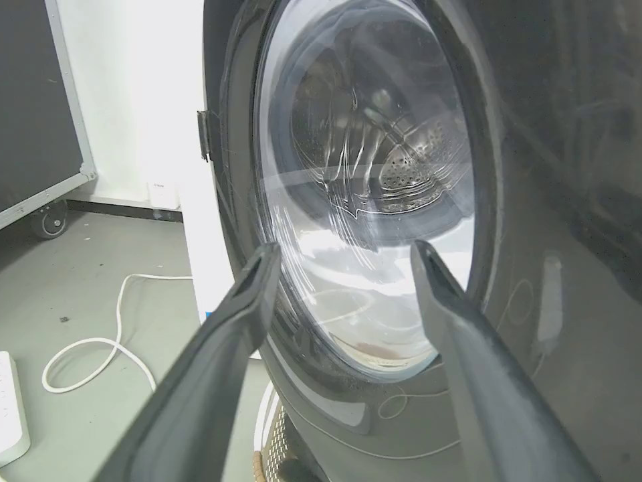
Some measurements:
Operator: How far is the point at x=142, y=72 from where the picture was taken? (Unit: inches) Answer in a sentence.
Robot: The point at x=142, y=72 has a depth from the camera of 37.6in.
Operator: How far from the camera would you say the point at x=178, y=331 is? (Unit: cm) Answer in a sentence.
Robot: The point at x=178, y=331 lies at roughly 76.3cm from the camera.
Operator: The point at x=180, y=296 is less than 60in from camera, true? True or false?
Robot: True.
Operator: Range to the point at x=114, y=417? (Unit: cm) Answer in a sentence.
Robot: The camera is separated from the point at x=114, y=417 by 59.0cm.
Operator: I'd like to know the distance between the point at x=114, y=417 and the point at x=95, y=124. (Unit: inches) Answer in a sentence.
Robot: The Euclidean distance from the point at x=114, y=417 to the point at x=95, y=124 measures 35.1in.
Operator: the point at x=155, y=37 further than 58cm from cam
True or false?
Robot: True.
